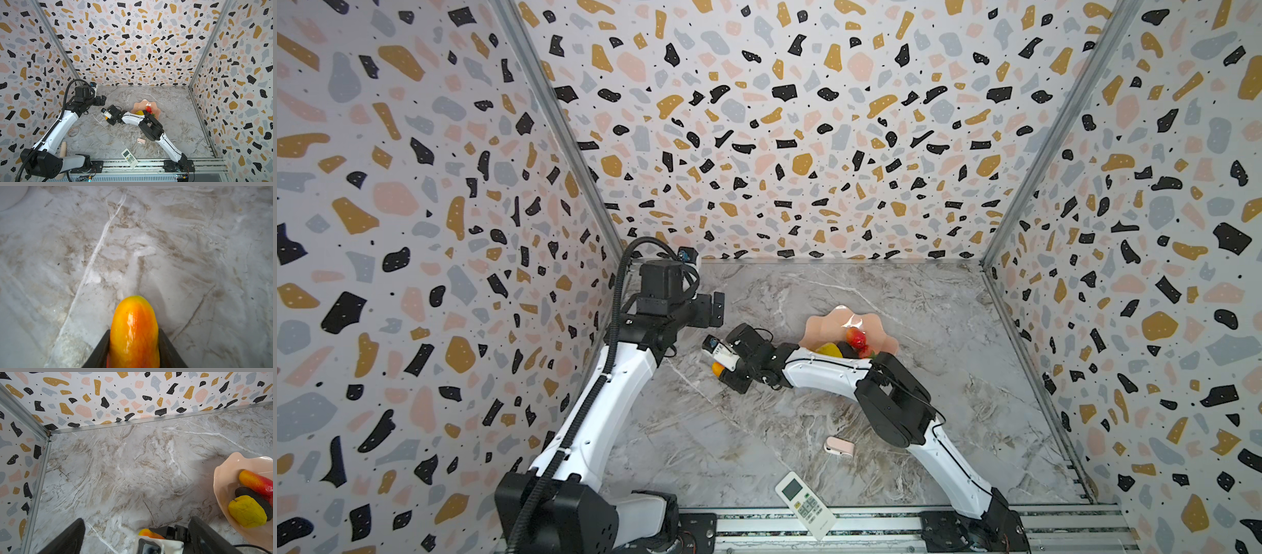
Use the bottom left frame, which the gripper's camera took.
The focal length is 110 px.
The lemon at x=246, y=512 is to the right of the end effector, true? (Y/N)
Y
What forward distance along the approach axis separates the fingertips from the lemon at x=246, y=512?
It's 12.0 centimeters.
